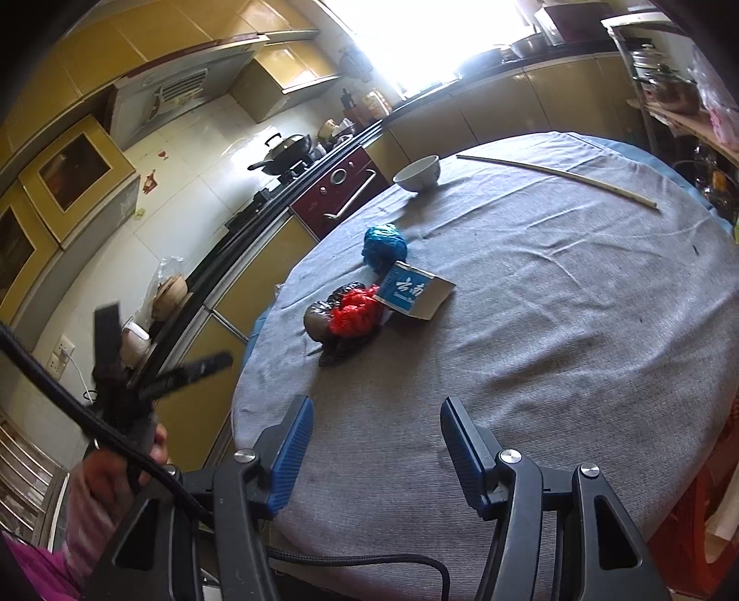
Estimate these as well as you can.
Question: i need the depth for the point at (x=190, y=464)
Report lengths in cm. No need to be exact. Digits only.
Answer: 55

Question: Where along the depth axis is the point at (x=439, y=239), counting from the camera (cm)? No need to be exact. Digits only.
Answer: 41

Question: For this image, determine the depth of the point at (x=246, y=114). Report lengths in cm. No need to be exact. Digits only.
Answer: 126

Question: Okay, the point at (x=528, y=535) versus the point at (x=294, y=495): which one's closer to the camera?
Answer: point at (x=528, y=535)

